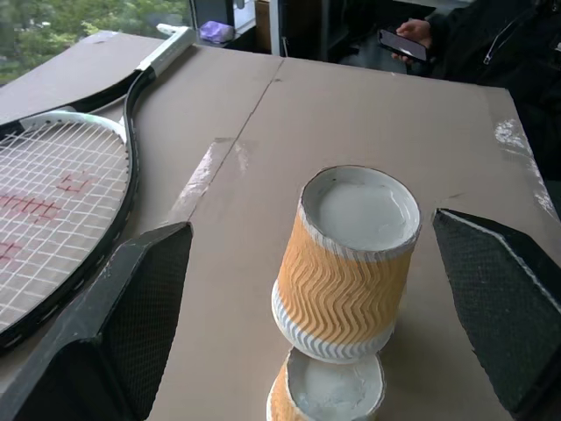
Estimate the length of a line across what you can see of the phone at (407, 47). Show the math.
Actual size ≈ 15.2 cm
Edges: (379, 36), (427, 56)
Apparent size = √((427 − 379)² + (56 − 36)²) = 52 px
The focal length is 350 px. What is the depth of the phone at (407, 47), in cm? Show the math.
Distance = focal length × actual size ÷ apparent size = 350 × 15.2 ÷ 52 = 102.3 cm
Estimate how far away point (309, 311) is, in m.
0.166
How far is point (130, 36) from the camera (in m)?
0.681
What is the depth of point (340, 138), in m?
0.471
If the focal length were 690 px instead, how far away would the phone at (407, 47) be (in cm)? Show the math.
Distance = focal length × actual size ÷ apparent size = 690 × 15.2 ÷ 52 = 201.7 cm
